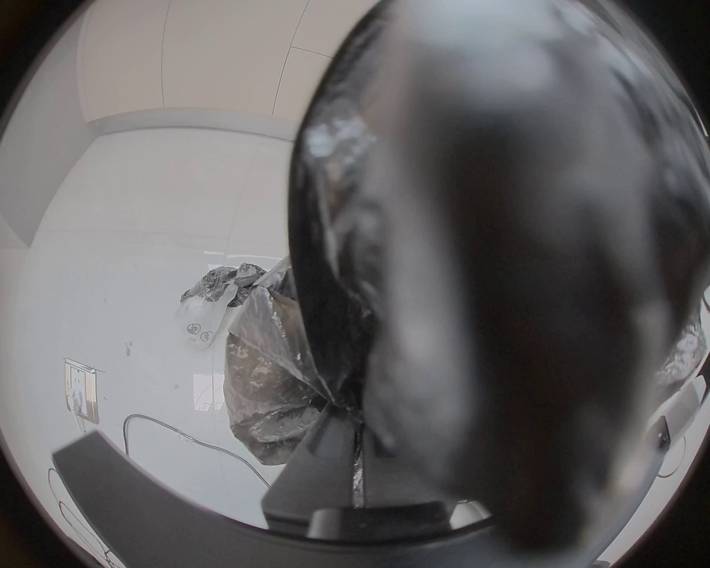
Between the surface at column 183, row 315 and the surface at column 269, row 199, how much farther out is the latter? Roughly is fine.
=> 23cm
